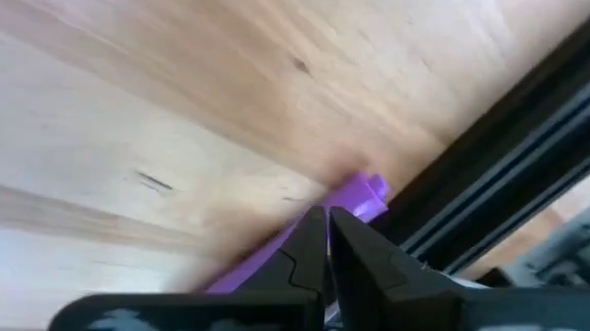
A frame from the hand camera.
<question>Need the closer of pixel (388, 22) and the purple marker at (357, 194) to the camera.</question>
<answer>pixel (388, 22)</answer>
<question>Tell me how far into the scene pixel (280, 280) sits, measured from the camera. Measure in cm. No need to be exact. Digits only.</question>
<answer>6</answer>
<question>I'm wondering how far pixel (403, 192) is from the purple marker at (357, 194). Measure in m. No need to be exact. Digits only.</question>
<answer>0.03</answer>
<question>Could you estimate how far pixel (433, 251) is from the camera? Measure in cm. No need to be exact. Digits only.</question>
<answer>16</answer>
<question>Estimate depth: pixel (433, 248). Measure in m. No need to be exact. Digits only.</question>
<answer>0.16</answer>
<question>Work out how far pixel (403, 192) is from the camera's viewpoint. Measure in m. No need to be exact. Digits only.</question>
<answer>0.15</answer>
